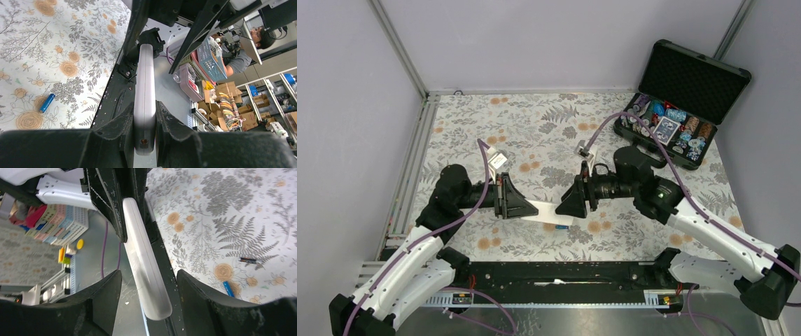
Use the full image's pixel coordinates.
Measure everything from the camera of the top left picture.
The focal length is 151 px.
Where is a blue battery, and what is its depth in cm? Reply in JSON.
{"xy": [47, 102], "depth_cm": 30.0}
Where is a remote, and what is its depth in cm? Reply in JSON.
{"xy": [144, 94], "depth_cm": 12.1}
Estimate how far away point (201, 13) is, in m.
0.152
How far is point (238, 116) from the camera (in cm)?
312.8
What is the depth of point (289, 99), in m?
3.334
